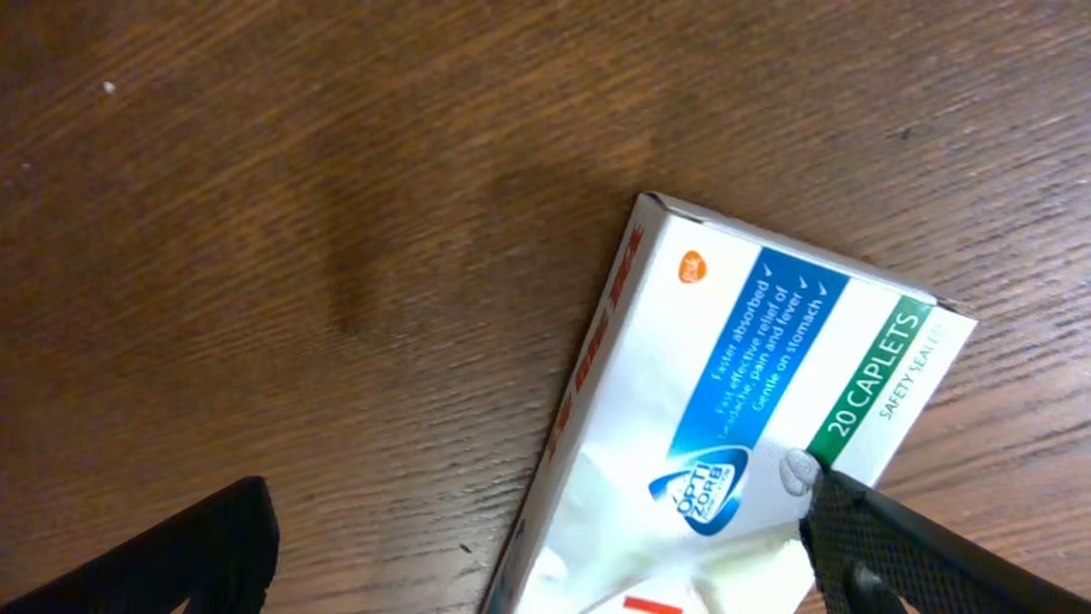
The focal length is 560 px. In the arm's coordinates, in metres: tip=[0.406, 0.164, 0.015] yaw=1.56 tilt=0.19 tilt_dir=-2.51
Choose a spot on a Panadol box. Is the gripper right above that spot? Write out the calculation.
Panadol box: pixel (767, 355)
Going straight down, the gripper lands at: (544, 490)
Gap right in the image ~ 0.035 m
Gap up in the image ~ 0.027 m
Image right, in the arm's axes = (cos(yaw), sin(yaw)) = (cos(1.56), sin(1.56)) = (0.011, 1.000)
Image up, in the arm's axes = (-sin(yaw), cos(yaw)) = (-1.000, 0.011)
Move = gap right * image right + gap up * image up = 0.035 * (0.011, 1.000) + 0.027 * (-1.000, 0.011) = (-0.027, 0.035) m
New position = tip + move = (0.406, 0.164) + (-0.027, 0.035) = (0.379, 0.199) m
Length of the move = sqrt((-0.027)**2 + 0.035**2) = 0.044 m
Lined up (within 0.02 m)? 0.044 >= 0.02, so no
